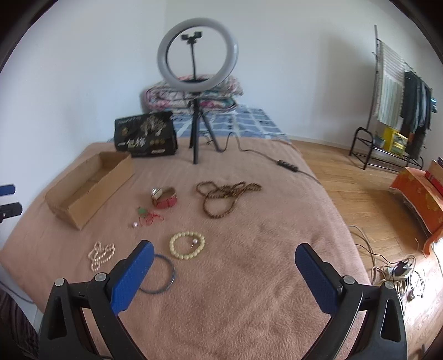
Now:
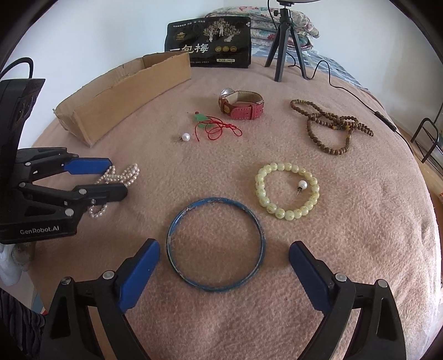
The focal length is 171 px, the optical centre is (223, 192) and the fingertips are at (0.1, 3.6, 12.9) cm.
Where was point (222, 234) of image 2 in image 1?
[156, 269]
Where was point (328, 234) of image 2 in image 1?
[209, 263]
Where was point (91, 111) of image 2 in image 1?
[77, 208]
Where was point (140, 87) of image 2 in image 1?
[103, 189]
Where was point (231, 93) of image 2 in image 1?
[157, 191]
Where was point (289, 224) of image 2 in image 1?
[186, 261]
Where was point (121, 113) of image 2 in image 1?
[95, 208]
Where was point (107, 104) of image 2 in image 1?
[86, 203]
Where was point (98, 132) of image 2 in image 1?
[83, 220]
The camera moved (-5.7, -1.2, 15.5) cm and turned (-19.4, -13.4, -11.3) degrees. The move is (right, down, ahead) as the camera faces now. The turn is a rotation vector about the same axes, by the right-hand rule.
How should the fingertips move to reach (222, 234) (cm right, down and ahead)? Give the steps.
Match in image 1: (156, 269)
Lens distortion: too large to triangulate
Depth ≈ 11.8 cm
Right of the camera = (x − centre x) × depth / focal length = (222 − 223) × 11.8 / 171 = -0.1 cm
Down from the camera = (y − centre y) × depth / focal length = (234 − 192) × 11.8 / 171 = 2.9 cm
From the fingertips = (right, down, depth) − fingertips = (-0.1, 2.9, 11.8) − (0.1, 3.6, 12.9) = (-0.2, -0.7, -1.1) cm
Between the fingers? yes
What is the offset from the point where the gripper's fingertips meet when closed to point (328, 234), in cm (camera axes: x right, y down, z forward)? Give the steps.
Match in image 1: (209, 263)
Lens distortion: too large to triangulate
Depth ≈ 11.4 cm
Right of the camera ≈ 8.4 cm
Down from the camera ≈ 3.4 cm
From the fingertips = (right, down, depth) − fingertips = (8.4, 3.4, 11.4) − (0.1, 3.6, 12.9) = (8.3, -0.2, -1.5) cm
Between the fingers? no
